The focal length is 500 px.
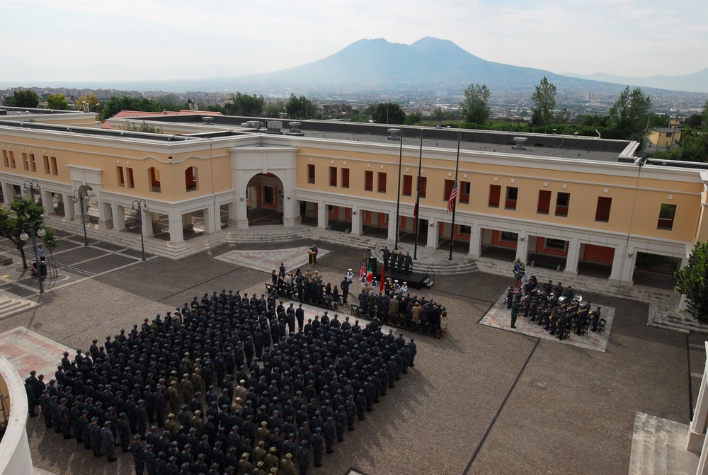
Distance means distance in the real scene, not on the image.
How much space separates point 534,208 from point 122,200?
82.2 ft

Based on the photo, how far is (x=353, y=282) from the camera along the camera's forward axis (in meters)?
26.8

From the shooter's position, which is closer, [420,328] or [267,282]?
[420,328]

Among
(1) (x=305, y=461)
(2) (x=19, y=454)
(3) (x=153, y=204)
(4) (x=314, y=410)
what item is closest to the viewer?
(2) (x=19, y=454)

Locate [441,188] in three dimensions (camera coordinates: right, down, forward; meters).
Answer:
(5.23, -2.92, 29.88)

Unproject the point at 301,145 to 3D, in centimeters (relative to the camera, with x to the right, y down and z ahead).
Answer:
(-359, -627, 3400)

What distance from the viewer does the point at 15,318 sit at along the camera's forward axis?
2178 centimetres

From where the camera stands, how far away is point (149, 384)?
1501cm

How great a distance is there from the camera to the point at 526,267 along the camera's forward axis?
92.7 feet

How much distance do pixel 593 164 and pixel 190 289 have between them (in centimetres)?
2137

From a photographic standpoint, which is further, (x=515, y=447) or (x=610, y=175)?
(x=610, y=175)

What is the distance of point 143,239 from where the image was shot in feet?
101

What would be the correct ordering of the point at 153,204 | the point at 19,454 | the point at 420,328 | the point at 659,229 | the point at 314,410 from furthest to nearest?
the point at 153,204, the point at 659,229, the point at 420,328, the point at 314,410, the point at 19,454

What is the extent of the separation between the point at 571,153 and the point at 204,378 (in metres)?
25.9

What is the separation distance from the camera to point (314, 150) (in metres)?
33.5

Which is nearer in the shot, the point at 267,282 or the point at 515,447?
the point at 515,447

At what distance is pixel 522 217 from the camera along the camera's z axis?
27.9 metres

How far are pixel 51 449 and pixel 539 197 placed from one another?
24.7m

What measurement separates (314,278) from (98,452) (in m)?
12.3

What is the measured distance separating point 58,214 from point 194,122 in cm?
1484

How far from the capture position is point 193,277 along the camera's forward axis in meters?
26.5

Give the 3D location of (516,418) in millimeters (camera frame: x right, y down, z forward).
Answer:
(5067, 5631, 15562)

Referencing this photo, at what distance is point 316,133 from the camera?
1593 inches
